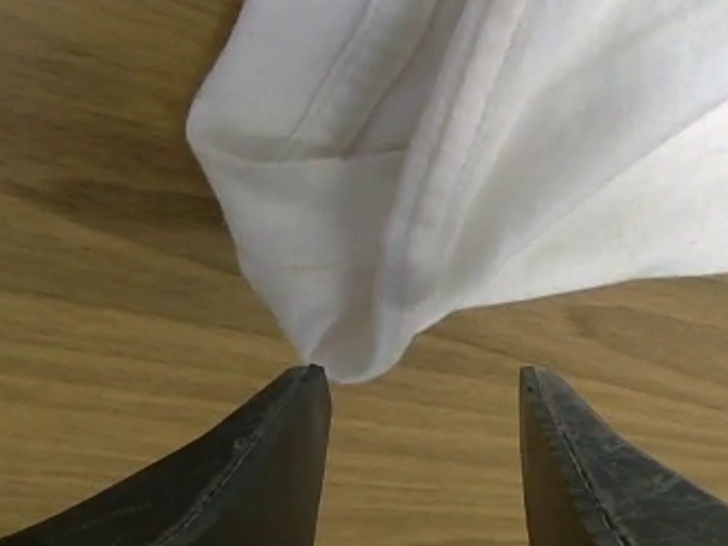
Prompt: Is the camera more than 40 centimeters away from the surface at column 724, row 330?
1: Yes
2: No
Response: 2

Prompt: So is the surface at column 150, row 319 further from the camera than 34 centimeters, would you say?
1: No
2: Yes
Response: 1

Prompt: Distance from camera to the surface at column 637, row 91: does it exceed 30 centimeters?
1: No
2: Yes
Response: 1

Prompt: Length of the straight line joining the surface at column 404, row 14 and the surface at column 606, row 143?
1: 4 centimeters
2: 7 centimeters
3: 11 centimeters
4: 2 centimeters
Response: 1

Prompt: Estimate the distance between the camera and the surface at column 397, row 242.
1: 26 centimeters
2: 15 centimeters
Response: 2

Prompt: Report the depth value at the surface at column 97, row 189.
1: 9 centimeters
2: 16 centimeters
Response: 2

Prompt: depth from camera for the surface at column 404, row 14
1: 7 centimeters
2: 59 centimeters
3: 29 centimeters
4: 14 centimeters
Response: 4

